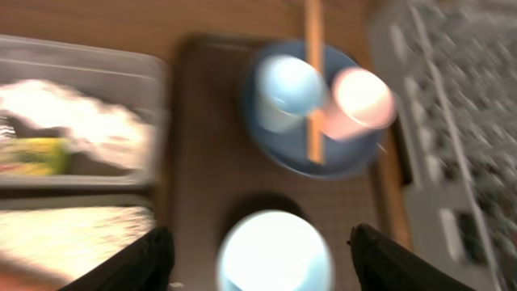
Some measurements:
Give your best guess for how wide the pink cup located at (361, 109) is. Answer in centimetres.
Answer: It measures about 8.6 centimetres.
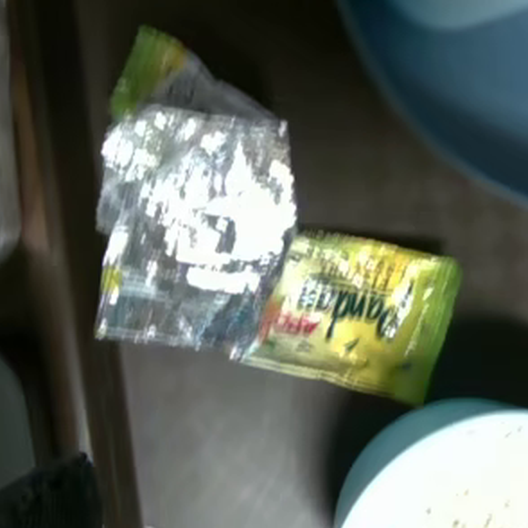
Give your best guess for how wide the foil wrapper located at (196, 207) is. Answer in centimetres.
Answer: It measures about 6.4 centimetres.
